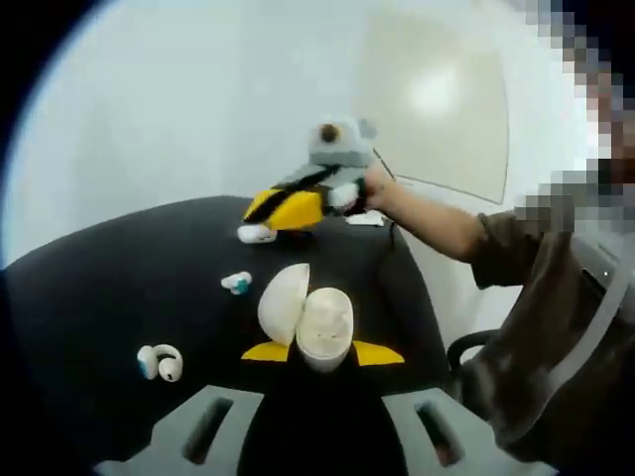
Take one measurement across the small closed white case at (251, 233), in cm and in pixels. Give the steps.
True size ≈ 5.7 cm
Edges: (237, 233), (276, 233)
Apparent size = 276 - 237 = 39 px
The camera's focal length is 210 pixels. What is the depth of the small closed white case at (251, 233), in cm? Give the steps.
Distance = focal length · true size / apparent size = 210 · 5.7 / 39 = 30.7 cm
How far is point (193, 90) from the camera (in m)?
0.45
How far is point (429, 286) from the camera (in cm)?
67.2
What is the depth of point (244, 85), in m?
0.61
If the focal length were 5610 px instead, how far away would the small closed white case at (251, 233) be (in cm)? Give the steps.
Distance = focal length · true size / apparent size = 5610 · 5.7 / 39 = 819.9 cm
